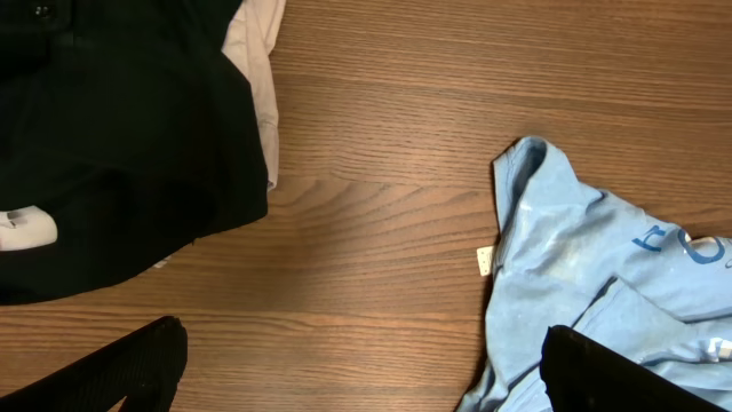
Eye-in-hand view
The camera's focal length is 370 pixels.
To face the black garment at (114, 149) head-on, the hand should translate 12.0 cm left and 1.9 cm up.
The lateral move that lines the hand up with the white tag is 17.4 cm left.
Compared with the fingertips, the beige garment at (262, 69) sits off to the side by 7.2 cm left.
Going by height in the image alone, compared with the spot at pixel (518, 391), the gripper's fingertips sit higher.
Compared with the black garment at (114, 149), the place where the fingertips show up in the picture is lower.
